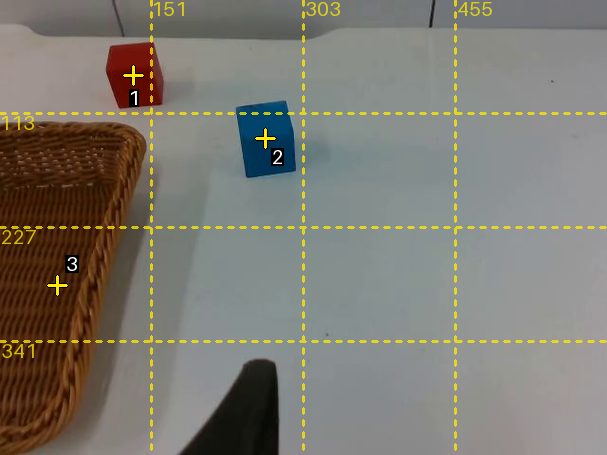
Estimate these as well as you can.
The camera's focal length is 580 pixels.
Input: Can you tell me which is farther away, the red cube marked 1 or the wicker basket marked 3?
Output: The red cube
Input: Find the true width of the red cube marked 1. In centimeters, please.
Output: 5.7 cm
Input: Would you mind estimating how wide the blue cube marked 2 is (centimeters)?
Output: 5.0 cm
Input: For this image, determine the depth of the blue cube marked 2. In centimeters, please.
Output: 52.6 cm
